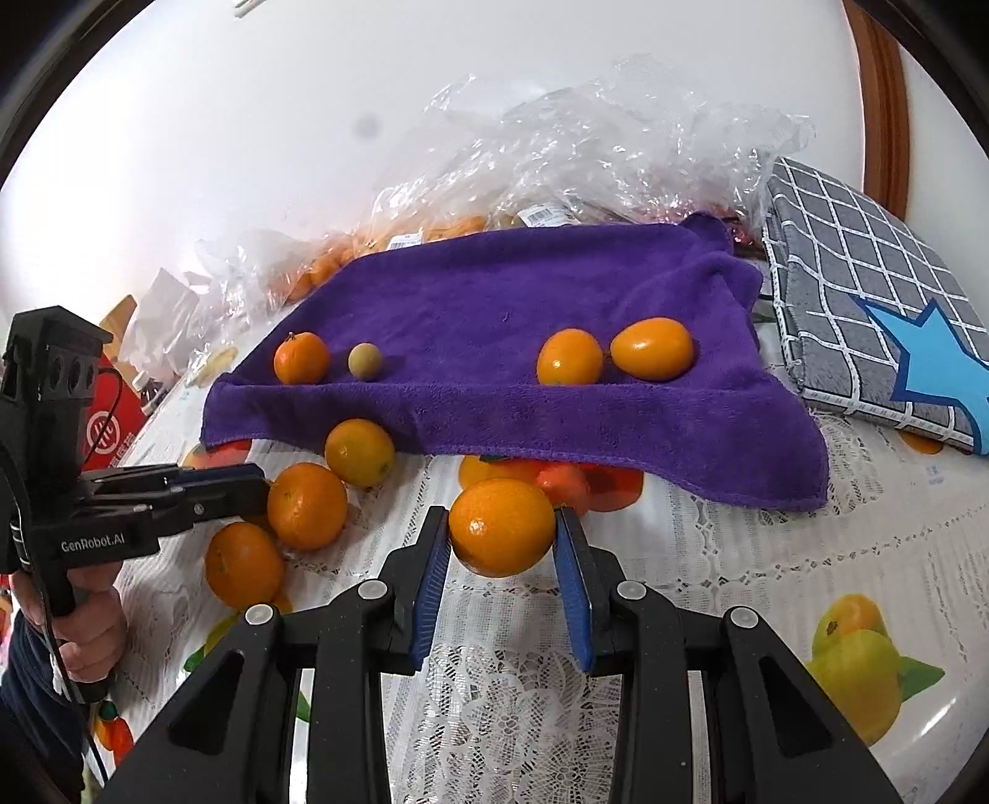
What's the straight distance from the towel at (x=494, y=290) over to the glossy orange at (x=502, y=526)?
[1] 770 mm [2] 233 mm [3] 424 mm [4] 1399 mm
[2] 233 mm
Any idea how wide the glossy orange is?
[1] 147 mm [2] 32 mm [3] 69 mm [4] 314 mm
[2] 32 mm
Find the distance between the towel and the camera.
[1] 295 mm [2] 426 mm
[1] 295 mm
